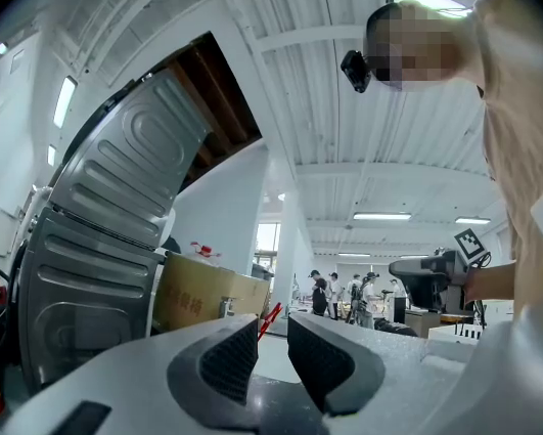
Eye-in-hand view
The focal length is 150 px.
How far does point (x=138, y=206) lie from the point of view of this shot?
A) 0.12 metres
B) 0.06 metres
C) 0.25 metres
D) 0.53 metres
D) 0.53 metres
Between point (x=334, y=188) and point (x=404, y=151), what's closest to the camera?
A) point (x=404, y=151)
B) point (x=334, y=188)
A) point (x=404, y=151)
Estimate depth: point (x=337, y=268).
A) 4.57 metres
B) 8.60 metres
C) 16.15 metres
A) 4.57 metres
distance from camera to point (x=199, y=211)?
A) 0.45 metres
B) 3.60 metres
C) 1.80 metres
D) 0.90 metres
C) 1.80 metres
For this image, determine the depth of point (x=352, y=123).
A) 1.60 metres
B) 0.73 metres
A) 1.60 metres
i need the depth for point (x=168, y=292)
A) 0.19 metres
B) 0.79 metres
C) 0.49 metres
D) 0.31 metres
B) 0.79 metres
How far apart are point (x=352, y=123) and point (x=168, y=292) in real space, point to point?
A) 2.39 metres
B) 1.33 metres
C) 0.74 metres
A) 2.39 metres
